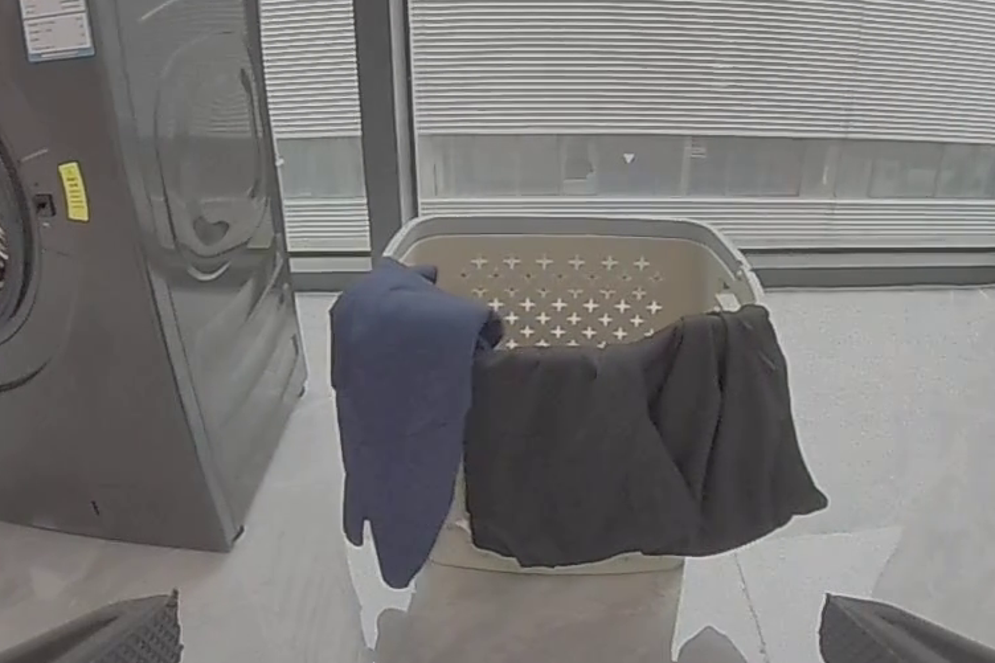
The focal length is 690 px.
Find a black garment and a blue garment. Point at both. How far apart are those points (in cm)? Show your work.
Black garment: pixel (660, 446), depth: about 60.0 cm
Blue garment: pixel (405, 340), depth: about 58.4 cm
Difference across the image: about 24.7 cm
Depth difference = 60.0 - 58.4 = 1.6 cm
Distance = sqrt(difference across the image^2 + depth difference^2) = sqrt(24.7^2 + 1.6^2) = 24.8 cm
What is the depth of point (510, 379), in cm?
60.6
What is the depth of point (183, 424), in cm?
68.0
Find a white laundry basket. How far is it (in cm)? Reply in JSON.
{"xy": [590, 283], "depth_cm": 85.0}
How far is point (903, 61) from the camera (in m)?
1.261
